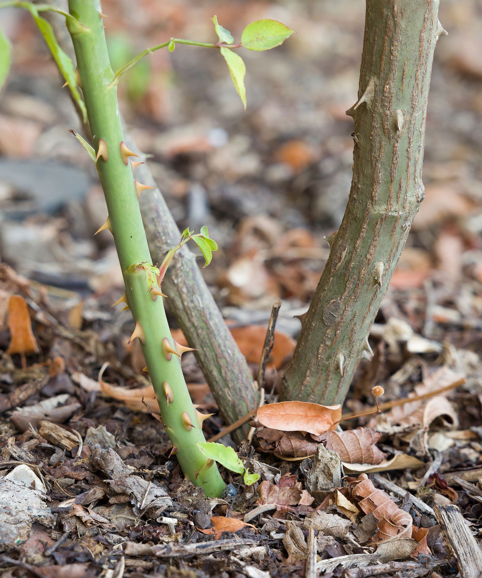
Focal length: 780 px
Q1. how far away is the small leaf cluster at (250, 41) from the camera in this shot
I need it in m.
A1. 0.372 m

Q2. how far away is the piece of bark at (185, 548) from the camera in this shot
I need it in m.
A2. 0.419 m

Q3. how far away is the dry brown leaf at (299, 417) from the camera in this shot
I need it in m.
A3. 0.480 m

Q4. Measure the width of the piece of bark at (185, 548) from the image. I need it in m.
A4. 0.007 m

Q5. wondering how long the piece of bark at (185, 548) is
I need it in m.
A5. 0.070 m

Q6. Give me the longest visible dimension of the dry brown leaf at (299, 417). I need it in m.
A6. 0.051 m

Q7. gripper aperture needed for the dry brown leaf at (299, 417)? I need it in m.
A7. 0.018 m

